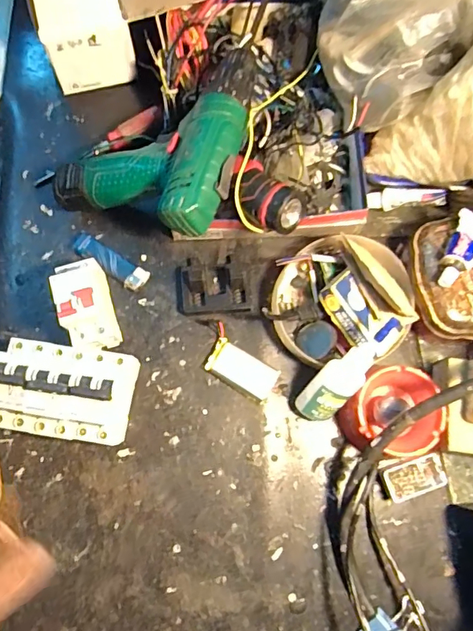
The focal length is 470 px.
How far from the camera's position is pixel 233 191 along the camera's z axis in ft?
1.412

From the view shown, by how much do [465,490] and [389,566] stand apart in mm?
102

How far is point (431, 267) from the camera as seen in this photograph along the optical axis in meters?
0.439

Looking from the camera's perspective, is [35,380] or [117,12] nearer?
[35,380]

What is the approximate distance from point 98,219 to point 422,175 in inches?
13.19

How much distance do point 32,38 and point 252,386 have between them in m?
0.457

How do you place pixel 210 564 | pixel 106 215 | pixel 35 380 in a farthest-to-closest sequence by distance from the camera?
pixel 106 215 → pixel 210 564 → pixel 35 380

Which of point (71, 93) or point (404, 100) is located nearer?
point (404, 100)

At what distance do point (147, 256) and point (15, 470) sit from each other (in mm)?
236

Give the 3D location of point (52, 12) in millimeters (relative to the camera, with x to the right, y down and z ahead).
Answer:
(-168, -276, 429)

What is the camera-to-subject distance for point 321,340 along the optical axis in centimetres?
44.9

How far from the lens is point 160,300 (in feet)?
1.560

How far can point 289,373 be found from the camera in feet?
1.521

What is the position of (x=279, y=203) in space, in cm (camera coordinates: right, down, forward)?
(3.7, -9.5, 39.9)

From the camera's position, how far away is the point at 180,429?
446mm

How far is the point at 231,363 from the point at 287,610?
0.223 meters

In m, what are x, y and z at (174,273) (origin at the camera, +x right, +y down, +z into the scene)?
(-0.063, -0.043, 0.482)

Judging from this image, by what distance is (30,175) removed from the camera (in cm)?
50.9

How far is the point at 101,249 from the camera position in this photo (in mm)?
478

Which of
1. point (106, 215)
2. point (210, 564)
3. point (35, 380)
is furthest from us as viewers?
point (106, 215)

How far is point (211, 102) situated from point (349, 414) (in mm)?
302

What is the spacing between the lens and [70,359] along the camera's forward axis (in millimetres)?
408

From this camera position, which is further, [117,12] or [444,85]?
[117,12]
